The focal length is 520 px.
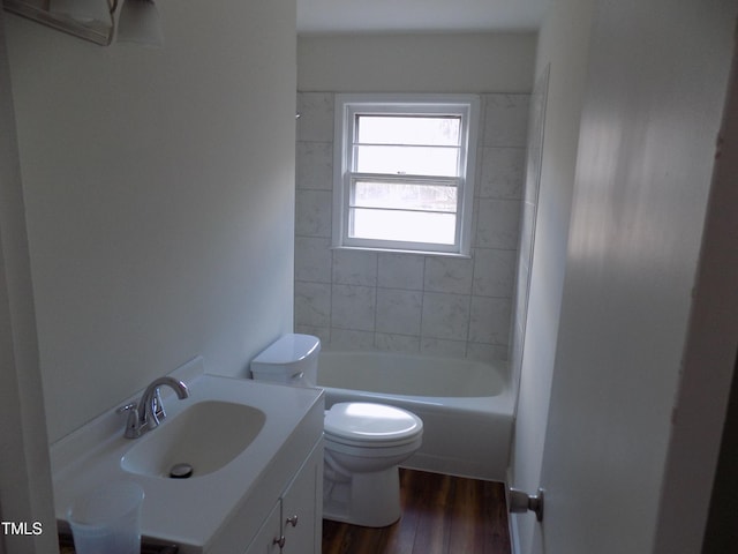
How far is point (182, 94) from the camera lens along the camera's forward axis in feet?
4.95

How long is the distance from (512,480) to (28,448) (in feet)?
8.02

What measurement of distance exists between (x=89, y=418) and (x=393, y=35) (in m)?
2.81

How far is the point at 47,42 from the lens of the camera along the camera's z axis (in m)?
1.05

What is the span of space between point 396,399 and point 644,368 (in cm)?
238

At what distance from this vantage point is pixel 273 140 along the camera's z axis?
2139mm

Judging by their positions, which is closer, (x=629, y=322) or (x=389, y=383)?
(x=629, y=322)

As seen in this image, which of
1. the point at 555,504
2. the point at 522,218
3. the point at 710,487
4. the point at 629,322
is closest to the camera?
the point at 710,487

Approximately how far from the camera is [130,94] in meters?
1.30

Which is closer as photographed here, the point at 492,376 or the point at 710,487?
the point at 710,487

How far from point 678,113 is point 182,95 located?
1.38 metres

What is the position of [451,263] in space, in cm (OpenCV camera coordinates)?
(54, -9, 339)

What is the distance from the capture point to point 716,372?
402mm

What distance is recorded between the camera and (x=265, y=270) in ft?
7.03

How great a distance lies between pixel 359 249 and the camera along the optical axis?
351 centimetres

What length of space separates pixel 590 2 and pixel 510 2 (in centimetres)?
116

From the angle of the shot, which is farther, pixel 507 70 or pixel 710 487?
pixel 507 70

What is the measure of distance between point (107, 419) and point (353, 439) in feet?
3.84

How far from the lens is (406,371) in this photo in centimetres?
354

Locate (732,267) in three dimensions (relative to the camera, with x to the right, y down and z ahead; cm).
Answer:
(27, -1, 39)

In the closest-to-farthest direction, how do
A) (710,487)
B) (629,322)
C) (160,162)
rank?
(710,487)
(629,322)
(160,162)

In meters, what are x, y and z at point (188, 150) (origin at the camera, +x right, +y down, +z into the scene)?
(-0.55, -0.38, 1.56)

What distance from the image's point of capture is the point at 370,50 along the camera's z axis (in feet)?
10.7
